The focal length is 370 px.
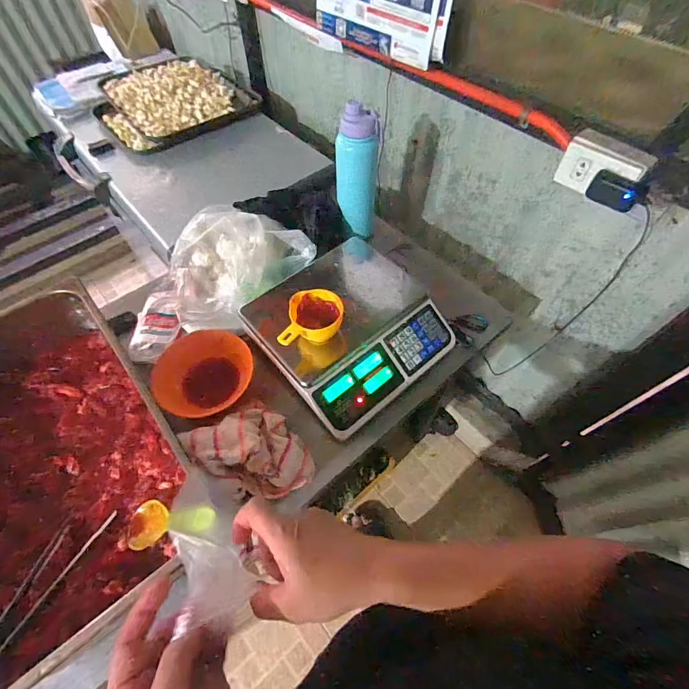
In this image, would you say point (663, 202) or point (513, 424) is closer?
point (663, 202)

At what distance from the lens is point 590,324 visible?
33.31 inches

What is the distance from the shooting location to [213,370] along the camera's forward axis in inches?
27.44

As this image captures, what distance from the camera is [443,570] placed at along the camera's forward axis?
338 millimetres

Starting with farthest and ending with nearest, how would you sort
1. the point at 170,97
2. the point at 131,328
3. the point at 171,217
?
the point at 170,97 > the point at 171,217 > the point at 131,328

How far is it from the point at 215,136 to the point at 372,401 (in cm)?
91.8

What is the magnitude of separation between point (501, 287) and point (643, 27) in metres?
0.541

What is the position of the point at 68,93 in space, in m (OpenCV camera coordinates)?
(-0.873, -0.796, 1.160)

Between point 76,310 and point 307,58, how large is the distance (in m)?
1.002

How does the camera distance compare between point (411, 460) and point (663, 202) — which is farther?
point (411, 460)

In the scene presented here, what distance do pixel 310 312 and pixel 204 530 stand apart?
0.365 metres

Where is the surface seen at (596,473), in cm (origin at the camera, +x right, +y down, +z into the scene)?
(74.5, 38.0, 108.2)

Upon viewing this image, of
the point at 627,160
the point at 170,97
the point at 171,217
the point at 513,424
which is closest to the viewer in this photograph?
the point at 627,160

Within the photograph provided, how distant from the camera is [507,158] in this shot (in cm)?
80.6

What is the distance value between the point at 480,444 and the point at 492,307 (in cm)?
58.4

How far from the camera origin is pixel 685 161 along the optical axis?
568 millimetres

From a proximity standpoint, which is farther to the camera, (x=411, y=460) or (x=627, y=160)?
(x=411, y=460)

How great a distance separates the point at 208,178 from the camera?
1.056 m

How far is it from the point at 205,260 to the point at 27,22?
217.7 cm

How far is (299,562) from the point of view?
12.39 inches

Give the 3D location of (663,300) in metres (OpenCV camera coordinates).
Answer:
(0.624, -0.085, 0.716)

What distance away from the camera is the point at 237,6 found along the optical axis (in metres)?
1.100

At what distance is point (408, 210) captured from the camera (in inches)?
42.99
